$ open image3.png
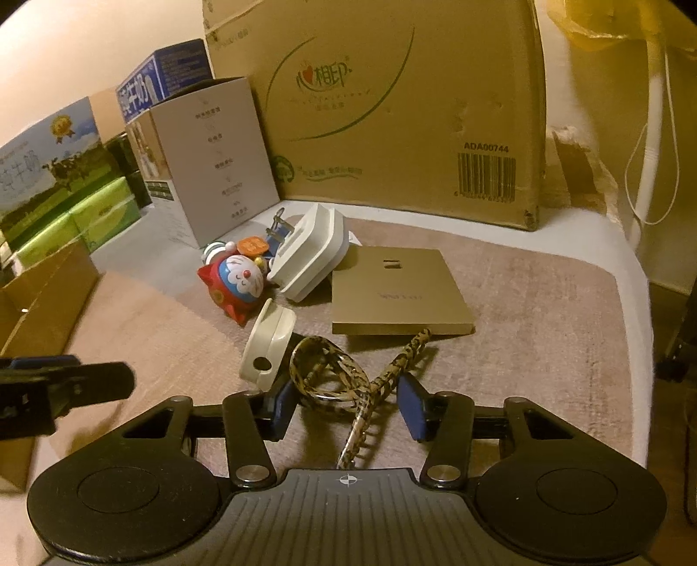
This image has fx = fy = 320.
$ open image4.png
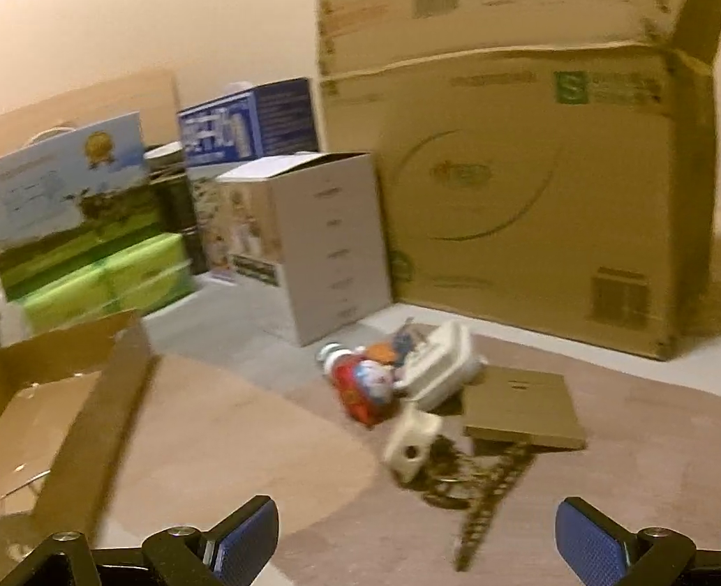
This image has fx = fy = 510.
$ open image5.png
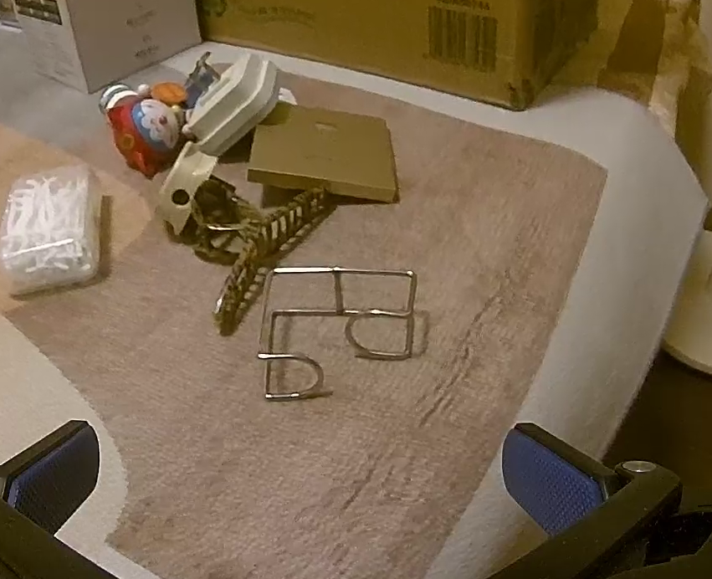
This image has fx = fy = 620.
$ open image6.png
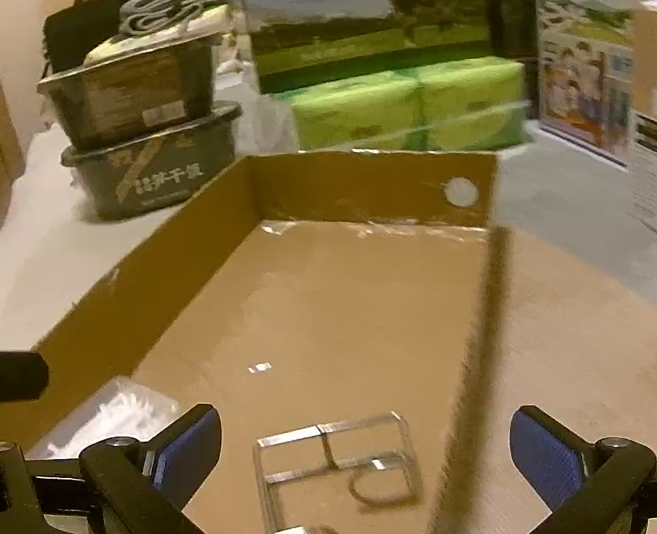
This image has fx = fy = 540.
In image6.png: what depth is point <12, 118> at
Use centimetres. 143.7 cm
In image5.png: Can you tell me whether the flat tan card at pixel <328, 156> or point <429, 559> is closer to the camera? Point <429, 559>
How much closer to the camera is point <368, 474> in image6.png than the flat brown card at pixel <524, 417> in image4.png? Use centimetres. 10.7 cm
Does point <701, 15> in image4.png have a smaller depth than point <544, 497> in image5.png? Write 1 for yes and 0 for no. 0
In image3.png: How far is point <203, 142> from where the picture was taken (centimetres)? 30.6 cm
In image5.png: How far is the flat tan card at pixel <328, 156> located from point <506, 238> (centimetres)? 11.7 cm
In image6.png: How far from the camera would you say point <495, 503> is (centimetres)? 21.3 cm
